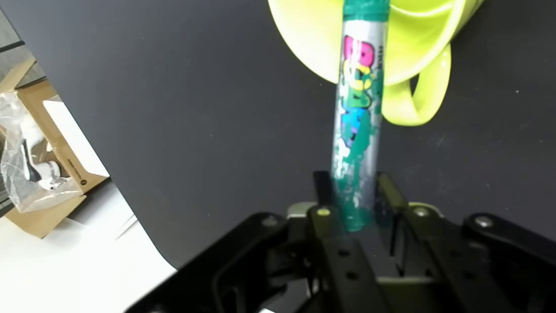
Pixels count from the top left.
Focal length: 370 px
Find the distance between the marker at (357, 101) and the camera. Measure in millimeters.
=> 150
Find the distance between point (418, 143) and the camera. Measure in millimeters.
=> 281
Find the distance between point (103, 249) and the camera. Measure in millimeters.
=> 1831
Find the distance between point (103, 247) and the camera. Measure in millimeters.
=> 1845
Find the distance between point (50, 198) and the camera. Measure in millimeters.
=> 2282
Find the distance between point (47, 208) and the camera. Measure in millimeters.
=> 2249
